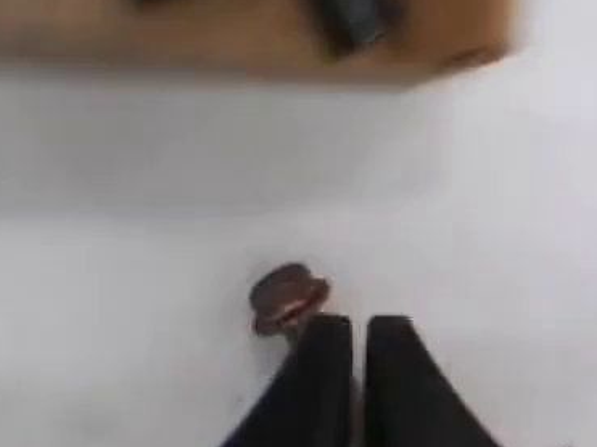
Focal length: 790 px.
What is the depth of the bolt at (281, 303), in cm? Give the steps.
Physical size ~ 2.0 cm
Endpoints: (254, 331), (311, 274)
Apparent size = sqrt((311 - 254)**2 + (331 - 274)**2) = 81 px
Depth = focal length * physical size / apparent size = 790 * 2.0 / 81 = 19.5 cm
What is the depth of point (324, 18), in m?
0.204
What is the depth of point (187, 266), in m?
0.199
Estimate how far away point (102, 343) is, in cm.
18.9
